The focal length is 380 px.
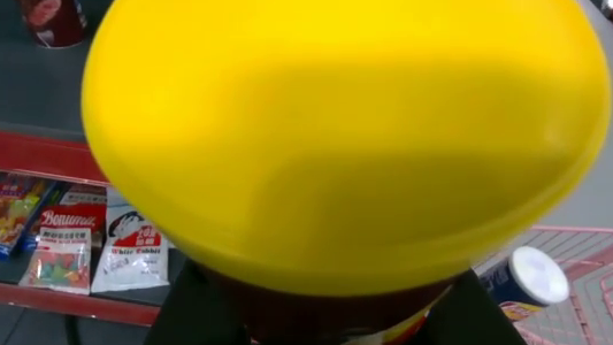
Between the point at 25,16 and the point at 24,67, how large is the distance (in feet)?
0.182

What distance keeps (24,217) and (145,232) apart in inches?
9.48

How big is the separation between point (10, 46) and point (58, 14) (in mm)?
81

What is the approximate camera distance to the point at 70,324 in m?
0.947

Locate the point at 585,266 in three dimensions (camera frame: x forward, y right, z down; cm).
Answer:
(69.6, 49.0, 16.6)

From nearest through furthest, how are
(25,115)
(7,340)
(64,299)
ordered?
(25,115) < (64,299) < (7,340)

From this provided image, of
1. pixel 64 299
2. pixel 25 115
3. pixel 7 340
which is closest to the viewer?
pixel 25 115

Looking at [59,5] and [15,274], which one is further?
[15,274]

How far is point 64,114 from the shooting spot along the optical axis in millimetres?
359

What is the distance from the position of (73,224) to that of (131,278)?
156 millimetres

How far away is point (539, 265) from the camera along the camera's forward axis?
17.24 inches

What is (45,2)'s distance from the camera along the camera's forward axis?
1.289 feet

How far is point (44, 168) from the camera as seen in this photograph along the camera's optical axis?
0.343m

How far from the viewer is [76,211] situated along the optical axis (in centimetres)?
69.5

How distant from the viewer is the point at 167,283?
2.173 ft

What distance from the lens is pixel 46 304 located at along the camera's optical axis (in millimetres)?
648

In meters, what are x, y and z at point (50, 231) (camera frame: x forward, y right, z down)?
(0.670, -0.477, 0.110)

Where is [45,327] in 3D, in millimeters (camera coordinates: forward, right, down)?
(942, -688, 408)

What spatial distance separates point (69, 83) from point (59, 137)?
0.283 feet

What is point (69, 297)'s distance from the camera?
638 mm

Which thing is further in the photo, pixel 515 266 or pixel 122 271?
pixel 122 271

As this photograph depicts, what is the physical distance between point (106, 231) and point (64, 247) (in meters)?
0.076
